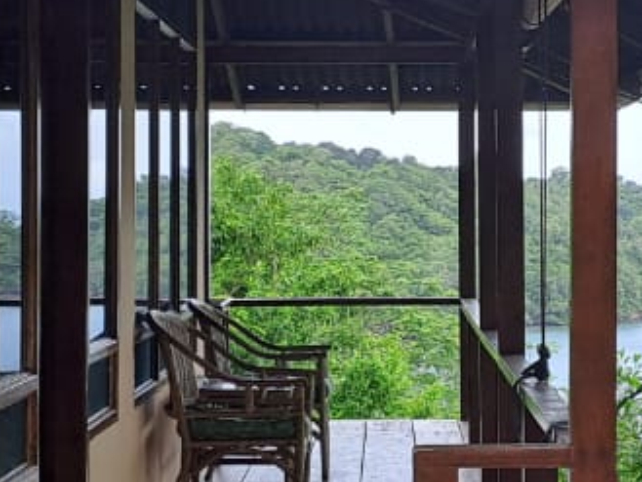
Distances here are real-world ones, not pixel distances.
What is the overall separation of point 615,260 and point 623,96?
204 inches

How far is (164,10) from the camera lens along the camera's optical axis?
7.00m

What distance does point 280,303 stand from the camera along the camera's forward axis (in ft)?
32.4

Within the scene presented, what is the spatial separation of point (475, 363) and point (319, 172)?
59.0 ft

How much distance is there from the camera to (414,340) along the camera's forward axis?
2308 cm

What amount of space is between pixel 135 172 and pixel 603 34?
3.10m

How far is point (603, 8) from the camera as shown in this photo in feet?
11.2

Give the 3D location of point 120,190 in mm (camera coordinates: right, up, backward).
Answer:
(-742, 191, -5759)

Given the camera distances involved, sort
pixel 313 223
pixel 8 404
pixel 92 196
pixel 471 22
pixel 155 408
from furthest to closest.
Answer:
1. pixel 313 223
2. pixel 471 22
3. pixel 155 408
4. pixel 92 196
5. pixel 8 404

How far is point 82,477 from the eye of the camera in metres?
5.04

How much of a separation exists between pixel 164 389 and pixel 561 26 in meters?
2.62

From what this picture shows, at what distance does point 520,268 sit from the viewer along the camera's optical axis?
20.8ft

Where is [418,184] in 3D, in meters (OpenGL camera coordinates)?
(1.74, 0.99, -26.32)

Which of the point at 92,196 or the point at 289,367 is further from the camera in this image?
the point at 289,367

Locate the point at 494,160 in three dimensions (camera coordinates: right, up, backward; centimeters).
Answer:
(75, 34, -641)

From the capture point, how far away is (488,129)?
23.2ft

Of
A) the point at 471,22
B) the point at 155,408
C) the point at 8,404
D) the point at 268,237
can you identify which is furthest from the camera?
the point at 268,237

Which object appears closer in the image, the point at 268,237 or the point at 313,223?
the point at 268,237

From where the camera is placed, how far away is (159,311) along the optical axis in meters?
6.88

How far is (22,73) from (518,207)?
2492 millimetres

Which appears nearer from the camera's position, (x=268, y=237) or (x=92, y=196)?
(x=92, y=196)

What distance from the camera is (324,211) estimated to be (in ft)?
72.6

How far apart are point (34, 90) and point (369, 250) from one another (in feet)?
62.2
